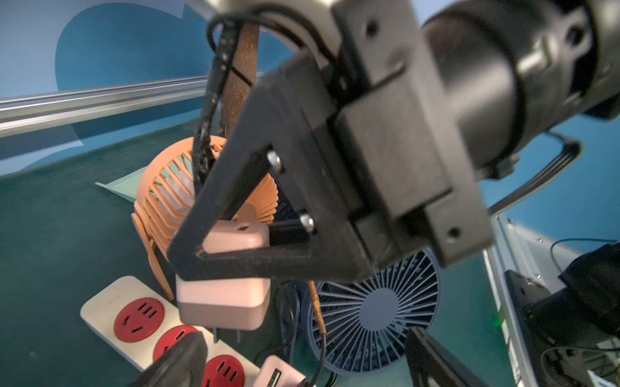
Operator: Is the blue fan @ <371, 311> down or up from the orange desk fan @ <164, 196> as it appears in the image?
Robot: down
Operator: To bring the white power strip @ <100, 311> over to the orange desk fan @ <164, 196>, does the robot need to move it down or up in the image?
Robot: up
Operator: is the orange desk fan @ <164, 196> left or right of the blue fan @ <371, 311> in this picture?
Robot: left
